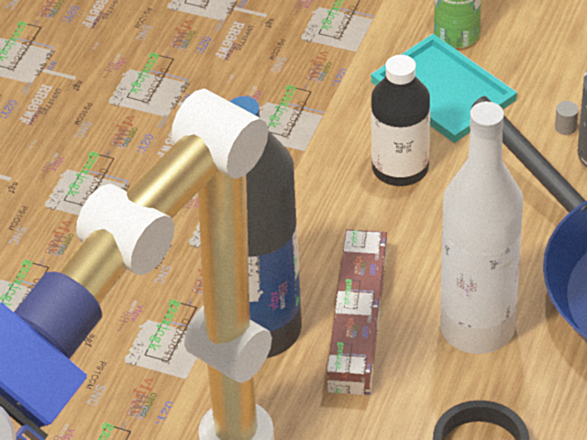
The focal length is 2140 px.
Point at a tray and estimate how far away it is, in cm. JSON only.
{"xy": [452, 85], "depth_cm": 240.1}
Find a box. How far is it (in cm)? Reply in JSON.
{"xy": [357, 313], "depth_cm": 213.8}
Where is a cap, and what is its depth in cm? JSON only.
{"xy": [566, 117], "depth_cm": 232.6}
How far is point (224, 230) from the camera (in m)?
1.820
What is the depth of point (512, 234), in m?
2.027
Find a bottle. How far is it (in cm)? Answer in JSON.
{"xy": [400, 125], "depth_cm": 223.4}
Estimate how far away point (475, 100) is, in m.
2.384
